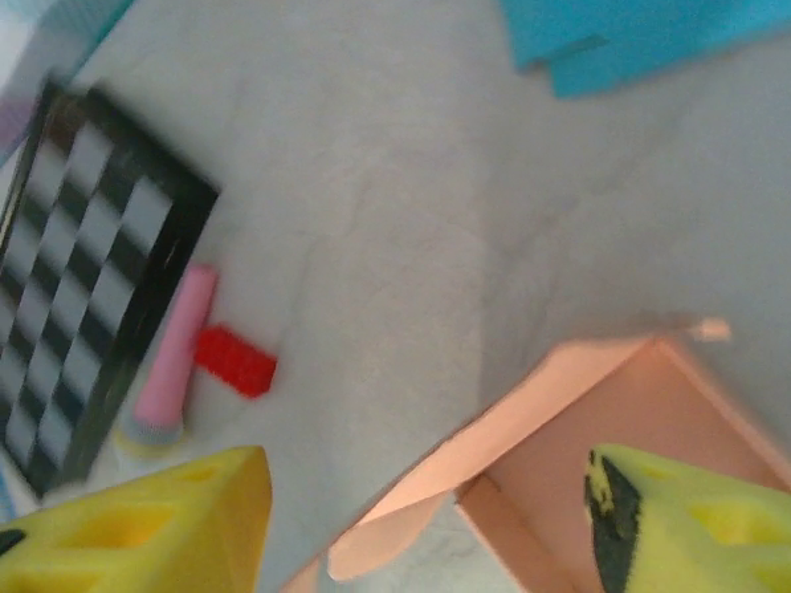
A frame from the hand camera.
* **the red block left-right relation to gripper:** Left
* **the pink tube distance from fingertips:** 37.4 centimetres
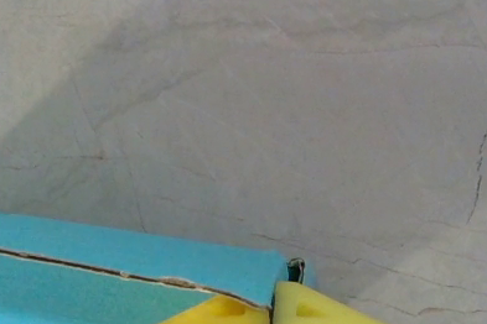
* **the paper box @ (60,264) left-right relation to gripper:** Left
